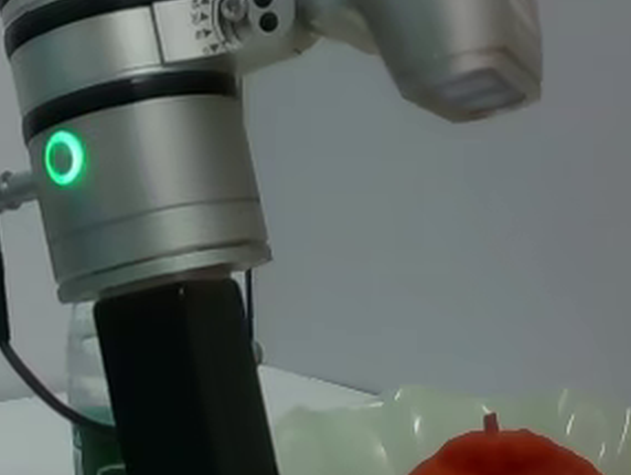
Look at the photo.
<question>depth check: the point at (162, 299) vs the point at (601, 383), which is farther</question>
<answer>The point at (601, 383).</answer>
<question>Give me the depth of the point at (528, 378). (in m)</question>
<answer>0.78 m.</answer>
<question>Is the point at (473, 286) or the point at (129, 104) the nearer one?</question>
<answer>The point at (129, 104).</answer>
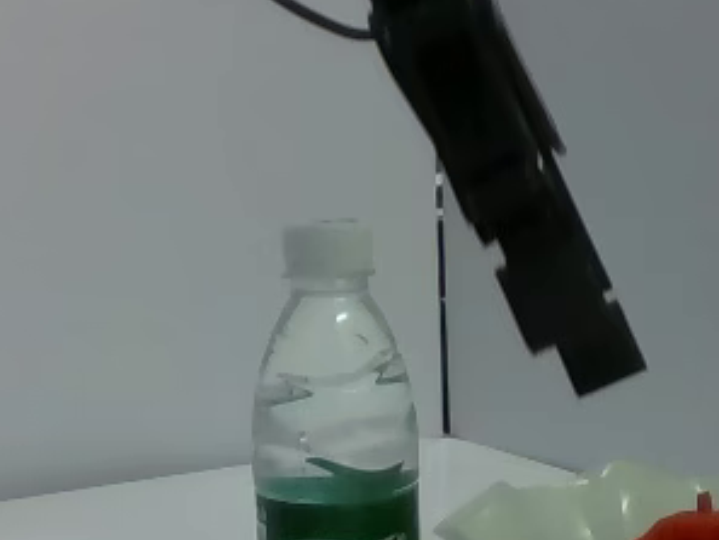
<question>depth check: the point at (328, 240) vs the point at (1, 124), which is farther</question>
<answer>The point at (1, 124).</answer>
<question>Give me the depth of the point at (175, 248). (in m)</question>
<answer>0.94 m.</answer>
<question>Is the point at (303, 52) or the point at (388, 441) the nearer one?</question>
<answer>The point at (388, 441).</answer>
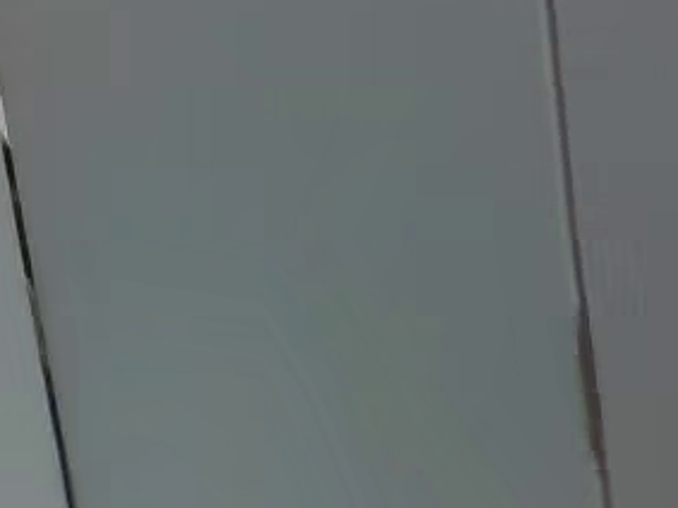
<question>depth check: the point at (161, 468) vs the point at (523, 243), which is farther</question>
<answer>The point at (161, 468).</answer>
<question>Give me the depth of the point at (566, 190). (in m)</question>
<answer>0.50 m.</answer>
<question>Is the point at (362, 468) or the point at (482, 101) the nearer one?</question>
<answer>The point at (482, 101).</answer>
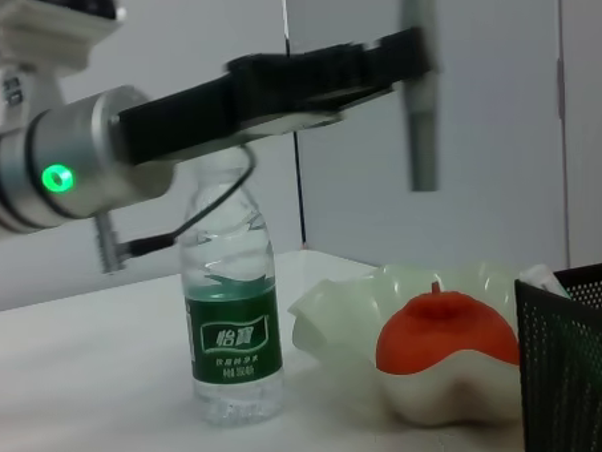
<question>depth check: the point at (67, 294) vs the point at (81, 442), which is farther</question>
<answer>The point at (67, 294).</answer>
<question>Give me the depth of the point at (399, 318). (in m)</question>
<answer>0.52 m.</answer>
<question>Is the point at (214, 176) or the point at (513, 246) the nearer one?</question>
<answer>The point at (214, 176).</answer>
